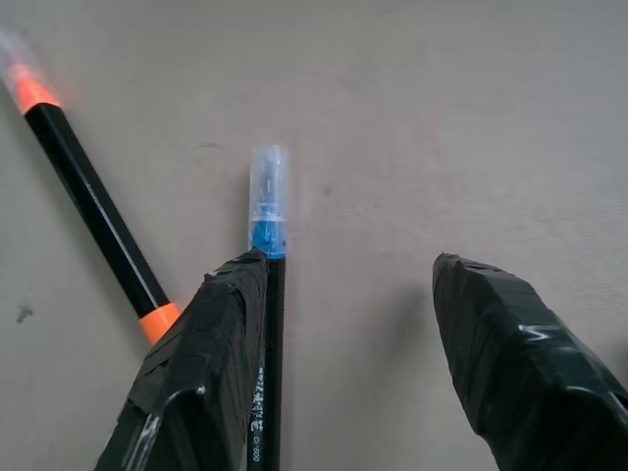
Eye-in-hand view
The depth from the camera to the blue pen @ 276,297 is 11 cm.
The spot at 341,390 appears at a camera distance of 11 cm.
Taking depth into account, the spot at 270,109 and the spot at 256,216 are 3 cm apart.
